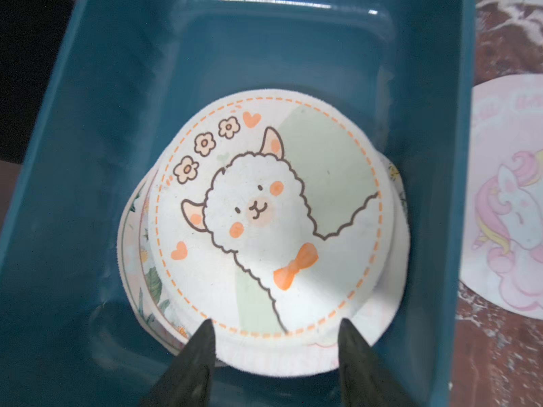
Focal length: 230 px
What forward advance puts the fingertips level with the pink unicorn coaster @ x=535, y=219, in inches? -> 3.5
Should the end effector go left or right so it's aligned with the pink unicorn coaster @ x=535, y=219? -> right
